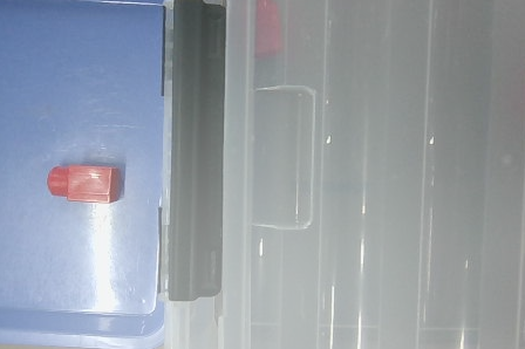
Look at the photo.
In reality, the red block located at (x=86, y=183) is 32 millimetres wide.
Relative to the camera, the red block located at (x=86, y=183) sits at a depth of 466 millimetres.
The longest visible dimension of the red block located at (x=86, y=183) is 63 millimetres.
